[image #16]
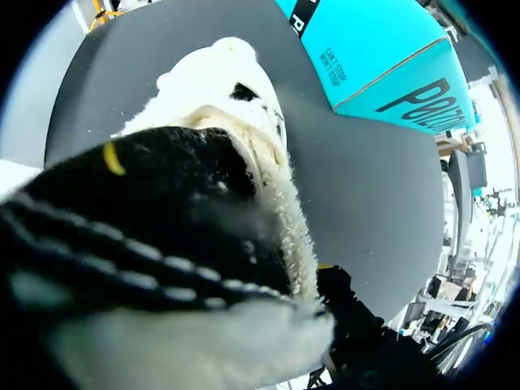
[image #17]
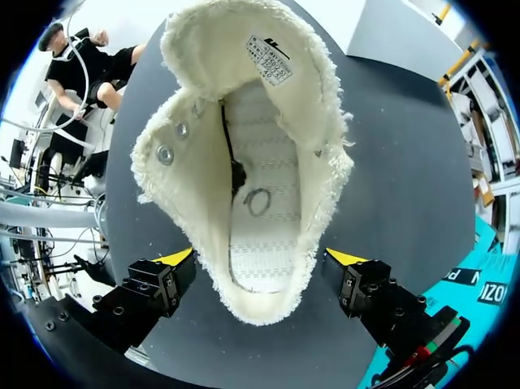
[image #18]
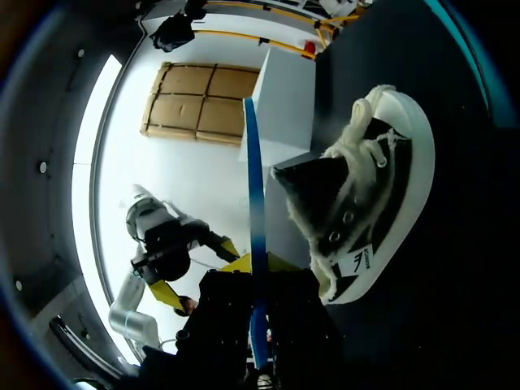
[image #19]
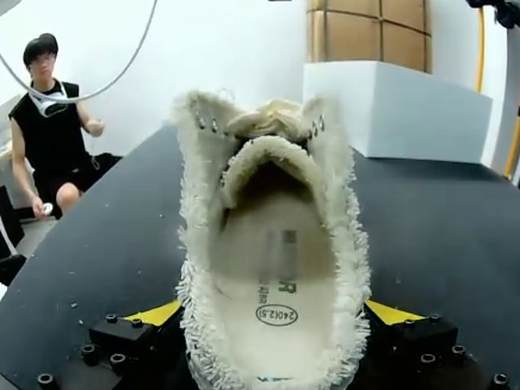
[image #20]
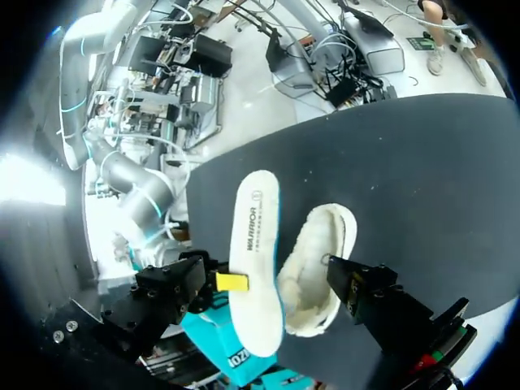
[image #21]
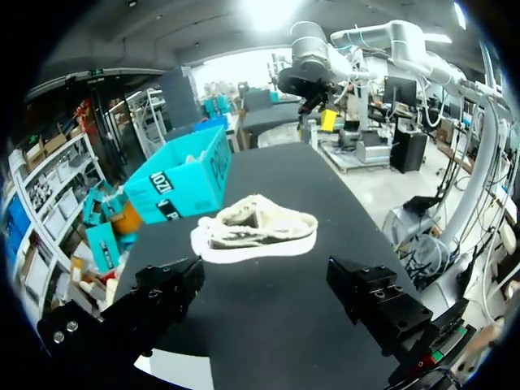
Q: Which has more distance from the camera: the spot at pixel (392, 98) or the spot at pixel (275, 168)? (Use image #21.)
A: The spot at pixel (392, 98).
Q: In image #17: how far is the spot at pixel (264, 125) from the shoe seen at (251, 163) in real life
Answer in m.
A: Around 0.043 meters.
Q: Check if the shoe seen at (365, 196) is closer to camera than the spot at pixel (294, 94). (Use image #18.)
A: Yes.
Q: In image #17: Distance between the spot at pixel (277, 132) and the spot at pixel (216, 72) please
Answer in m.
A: Around 0.095 meters.
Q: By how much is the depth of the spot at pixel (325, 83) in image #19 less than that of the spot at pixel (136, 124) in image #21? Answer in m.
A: 2.143 meters.
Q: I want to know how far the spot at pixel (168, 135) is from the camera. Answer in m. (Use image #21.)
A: Around 1.390 meters.
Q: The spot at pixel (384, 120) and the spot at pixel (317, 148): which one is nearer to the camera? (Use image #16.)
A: The spot at pixel (317, 148).
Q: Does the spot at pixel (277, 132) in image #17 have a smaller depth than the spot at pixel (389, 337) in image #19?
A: No.
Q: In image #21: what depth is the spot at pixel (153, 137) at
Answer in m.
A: Around 3.062 meters.
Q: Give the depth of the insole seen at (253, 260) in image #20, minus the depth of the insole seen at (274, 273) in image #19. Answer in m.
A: 0.073 meters.
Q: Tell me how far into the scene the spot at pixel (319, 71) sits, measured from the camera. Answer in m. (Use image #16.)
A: Around 0.156 meters.
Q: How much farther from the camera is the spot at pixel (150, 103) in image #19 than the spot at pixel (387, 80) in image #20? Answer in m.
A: 0.826 meters.
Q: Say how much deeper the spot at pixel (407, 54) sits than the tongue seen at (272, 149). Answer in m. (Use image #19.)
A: Around 1.057 meters.
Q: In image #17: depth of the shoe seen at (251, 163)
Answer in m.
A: Around 0.154 meters.
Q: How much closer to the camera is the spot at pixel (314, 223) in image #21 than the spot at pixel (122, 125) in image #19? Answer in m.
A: 1.127 meters.
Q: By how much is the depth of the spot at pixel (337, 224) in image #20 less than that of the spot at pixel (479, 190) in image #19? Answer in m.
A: 0.033 meters.
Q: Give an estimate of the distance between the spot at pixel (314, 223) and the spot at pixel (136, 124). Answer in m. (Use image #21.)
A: Around 3.985 meters.
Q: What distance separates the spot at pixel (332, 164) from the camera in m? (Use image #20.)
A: Around 0.264 meters.
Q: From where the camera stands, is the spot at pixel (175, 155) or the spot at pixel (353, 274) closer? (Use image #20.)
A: The spot at pixel (353, 274).
